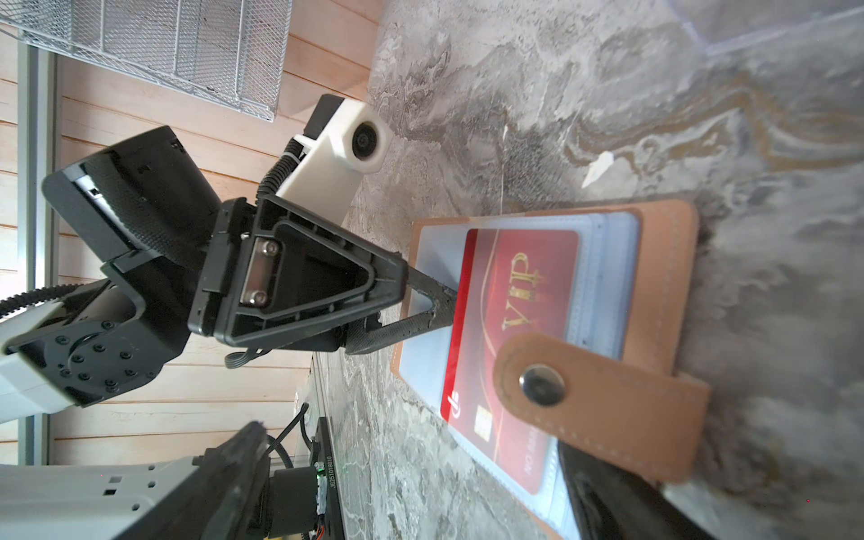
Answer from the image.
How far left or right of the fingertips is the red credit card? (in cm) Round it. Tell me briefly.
4 cm right, approximately.
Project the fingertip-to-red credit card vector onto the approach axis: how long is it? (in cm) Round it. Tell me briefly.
Estimated 4 cm.
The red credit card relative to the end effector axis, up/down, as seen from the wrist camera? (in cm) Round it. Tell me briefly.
Moving 4 cm up aligns it.
